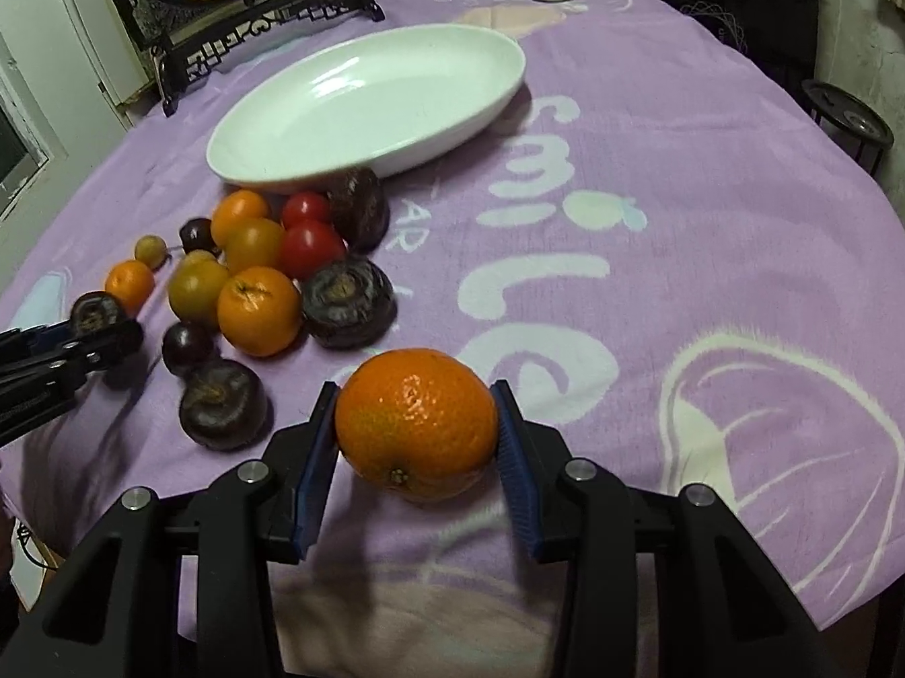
Prompt: How wide should I open the fingers to get around the tangerine at (415, 418)? In centimeters, please. No need to be exact. Don't use digits.
Response: four centimetres

Prompt: With the gripper opened to 2 centimetres, will the dark fruit at (348, 302) fit between the fingers?
Response: nope

Prompt: The dark fruit at (348, 302) and the tangerine at (415, 418): which is further from the camera?
Response: the dark fruit

